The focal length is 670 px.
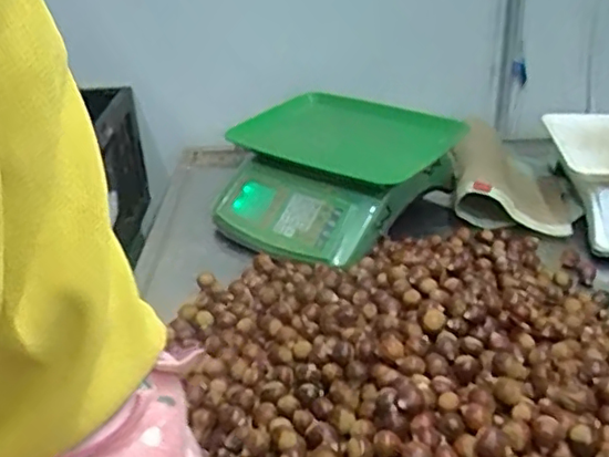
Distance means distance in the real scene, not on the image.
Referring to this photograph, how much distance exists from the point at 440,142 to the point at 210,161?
0.424m

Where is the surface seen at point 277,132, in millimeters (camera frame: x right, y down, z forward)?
(-37, -131, 913)

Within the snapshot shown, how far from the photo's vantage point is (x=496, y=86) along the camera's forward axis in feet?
3.353

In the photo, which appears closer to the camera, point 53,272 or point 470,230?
point 53,272

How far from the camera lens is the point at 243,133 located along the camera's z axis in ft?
2.960

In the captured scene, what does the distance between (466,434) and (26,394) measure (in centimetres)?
35.4

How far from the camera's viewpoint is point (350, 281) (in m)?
0.758

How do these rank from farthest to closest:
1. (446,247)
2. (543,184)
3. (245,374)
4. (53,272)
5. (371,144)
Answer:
(543,184), (371,144), (446,247), (245,374), (53,272)

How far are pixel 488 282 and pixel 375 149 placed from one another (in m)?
0.257

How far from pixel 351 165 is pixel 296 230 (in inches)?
4.56

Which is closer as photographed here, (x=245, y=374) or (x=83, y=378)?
(x=83, y=378)

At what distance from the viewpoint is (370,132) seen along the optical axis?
96.2 centimetres

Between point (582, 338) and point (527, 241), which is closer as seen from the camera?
point (582, 338)

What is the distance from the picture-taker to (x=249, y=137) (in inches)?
35.18

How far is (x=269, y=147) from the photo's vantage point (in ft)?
2.892

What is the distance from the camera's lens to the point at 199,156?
1.145 m

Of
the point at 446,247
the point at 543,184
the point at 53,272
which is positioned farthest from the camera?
the point at 543,184

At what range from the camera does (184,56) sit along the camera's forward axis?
48.31 inches

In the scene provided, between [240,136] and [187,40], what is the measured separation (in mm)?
418

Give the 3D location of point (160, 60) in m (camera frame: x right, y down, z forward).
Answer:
(-0.272, -0.316, 1.259)

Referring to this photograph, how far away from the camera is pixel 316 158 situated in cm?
86.5

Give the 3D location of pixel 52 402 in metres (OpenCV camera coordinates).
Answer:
(-0.098, 0.068, 0.263)

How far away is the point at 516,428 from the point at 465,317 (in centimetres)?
17.3
